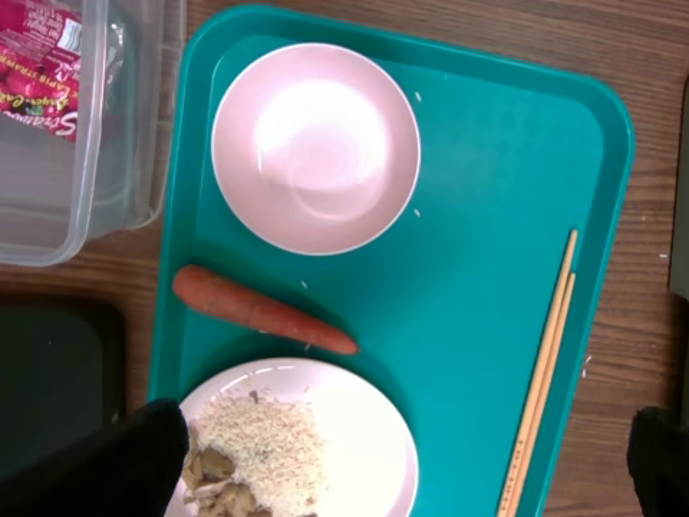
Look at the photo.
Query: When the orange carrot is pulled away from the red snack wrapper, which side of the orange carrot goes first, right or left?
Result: right
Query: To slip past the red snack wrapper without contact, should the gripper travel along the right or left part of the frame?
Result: right
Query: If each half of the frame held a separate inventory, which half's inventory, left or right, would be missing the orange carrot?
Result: right
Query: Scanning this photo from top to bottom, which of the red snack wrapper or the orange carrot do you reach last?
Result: the orange carrot
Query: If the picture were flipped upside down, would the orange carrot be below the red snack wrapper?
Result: no
